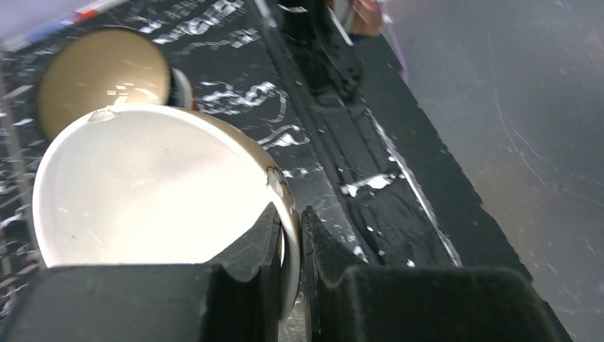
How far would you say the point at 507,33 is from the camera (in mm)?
370

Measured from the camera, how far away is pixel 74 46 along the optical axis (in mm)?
268

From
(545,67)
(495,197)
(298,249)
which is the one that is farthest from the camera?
(545,67)

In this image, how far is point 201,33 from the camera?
1.449 feet

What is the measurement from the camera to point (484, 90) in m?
0.351

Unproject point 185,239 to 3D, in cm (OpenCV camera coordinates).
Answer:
(-5.8, 3.4, 16.1)

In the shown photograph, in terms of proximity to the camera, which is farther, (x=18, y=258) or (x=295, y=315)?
(x=18, y=258)

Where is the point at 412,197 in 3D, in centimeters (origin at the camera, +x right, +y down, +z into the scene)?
(12.2, 2.4, 32.5)

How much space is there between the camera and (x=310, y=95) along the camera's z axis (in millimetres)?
383

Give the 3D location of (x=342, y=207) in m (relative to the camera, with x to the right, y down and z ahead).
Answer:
(0.050, 0.036, 0.334)

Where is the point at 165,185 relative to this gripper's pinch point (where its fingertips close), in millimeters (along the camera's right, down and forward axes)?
(-64, -12, 6)

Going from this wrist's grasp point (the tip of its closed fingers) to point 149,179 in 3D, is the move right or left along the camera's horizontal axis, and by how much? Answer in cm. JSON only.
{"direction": "left", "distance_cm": 7.0}

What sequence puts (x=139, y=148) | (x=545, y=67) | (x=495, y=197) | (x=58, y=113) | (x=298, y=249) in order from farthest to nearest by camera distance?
(x=545, y=67) → (x=495, y=197) → (x=58, y=113) → (x=139, y=148) → (x=298, y=249)

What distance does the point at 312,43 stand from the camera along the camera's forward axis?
40.0 cm

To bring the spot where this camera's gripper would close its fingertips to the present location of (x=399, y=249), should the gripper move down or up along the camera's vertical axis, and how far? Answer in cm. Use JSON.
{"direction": "down", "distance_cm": 5.9}

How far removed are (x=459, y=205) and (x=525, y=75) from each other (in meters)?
0.178

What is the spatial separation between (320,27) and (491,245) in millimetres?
323

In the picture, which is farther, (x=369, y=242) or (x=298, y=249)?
(x=369, y=242)

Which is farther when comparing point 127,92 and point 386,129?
point 386,129

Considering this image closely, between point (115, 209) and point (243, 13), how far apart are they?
15.11 inches

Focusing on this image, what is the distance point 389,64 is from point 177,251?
33.2 centimetres

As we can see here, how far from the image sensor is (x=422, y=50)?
0.379 meters

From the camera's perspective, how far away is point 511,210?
0.305 meters

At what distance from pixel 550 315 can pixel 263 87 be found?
0.379 m

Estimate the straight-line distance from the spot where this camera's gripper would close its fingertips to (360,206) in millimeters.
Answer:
196

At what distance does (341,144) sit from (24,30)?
1.838 feet

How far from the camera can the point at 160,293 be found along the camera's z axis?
0.032 meters
